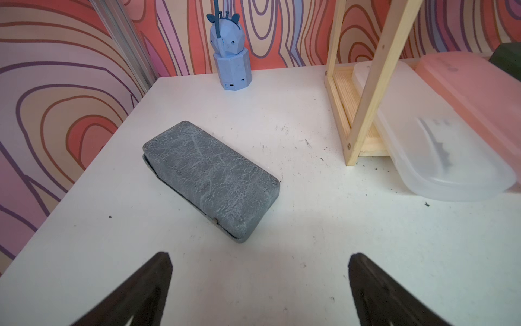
Prompt: Determine whether the gripper lies to the right or left of the grey pouch in image coordinates.
Response: Right

Prompt: What horizontal direction in the frame should the pink case @ (458, 79) be shifted so that it lines up with the gripper?
Response: Left

Prompt: To be placed on the grey pouch, does the pink case @ (458, 79) have to go down or up in the frame?
Response: Down

